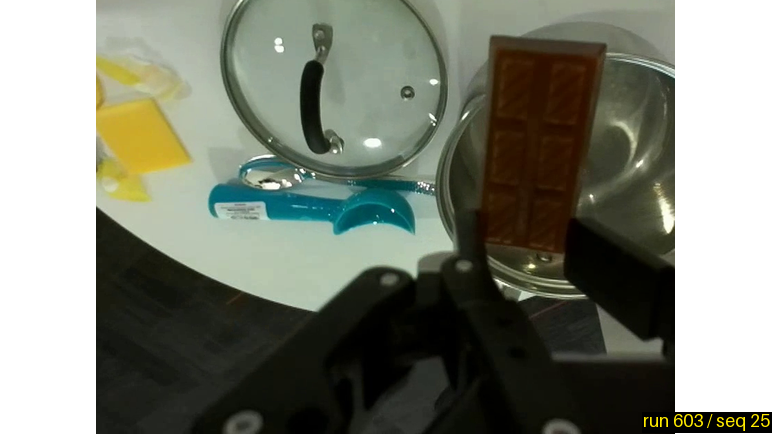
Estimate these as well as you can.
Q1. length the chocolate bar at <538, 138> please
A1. 6.9 cm

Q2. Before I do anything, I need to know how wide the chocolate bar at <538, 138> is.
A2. 3.2 cm

